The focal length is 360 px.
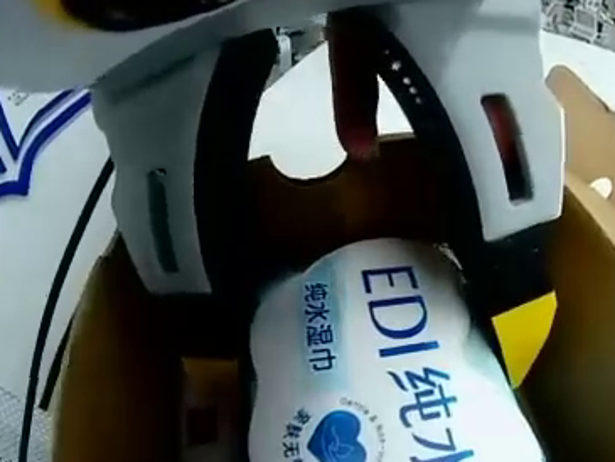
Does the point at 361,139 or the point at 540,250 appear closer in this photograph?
the point at 540,250

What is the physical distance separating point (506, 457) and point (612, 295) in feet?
0.177

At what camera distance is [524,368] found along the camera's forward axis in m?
0.090

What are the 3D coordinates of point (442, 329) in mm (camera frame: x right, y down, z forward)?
(38, 28, 94)

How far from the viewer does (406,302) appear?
103 millimetres

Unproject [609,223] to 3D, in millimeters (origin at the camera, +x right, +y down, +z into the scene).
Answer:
(98, -9, 89)

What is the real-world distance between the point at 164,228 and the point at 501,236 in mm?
81

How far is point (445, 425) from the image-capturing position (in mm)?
71

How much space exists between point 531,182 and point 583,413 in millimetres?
75

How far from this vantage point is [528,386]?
10.5 cm

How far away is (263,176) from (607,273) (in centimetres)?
11.4

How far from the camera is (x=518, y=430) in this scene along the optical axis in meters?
0.068

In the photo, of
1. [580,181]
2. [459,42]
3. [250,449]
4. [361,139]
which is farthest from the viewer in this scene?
[580,181]

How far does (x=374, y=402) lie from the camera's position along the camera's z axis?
0.080 metres

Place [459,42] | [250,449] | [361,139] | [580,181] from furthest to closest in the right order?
1. [580,181]
2. [361,139]
3. [250,449]
4. [459,42]

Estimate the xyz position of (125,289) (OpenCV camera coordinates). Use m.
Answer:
(-0.067, 0.016, 0.117)

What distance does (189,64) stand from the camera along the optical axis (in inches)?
2.53

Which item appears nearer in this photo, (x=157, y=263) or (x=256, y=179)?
(x=157, y=263)

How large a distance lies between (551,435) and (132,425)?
147mm

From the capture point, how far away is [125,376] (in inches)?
4.07

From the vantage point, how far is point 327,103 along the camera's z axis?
39.4 cm

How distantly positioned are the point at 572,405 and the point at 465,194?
0.258ft
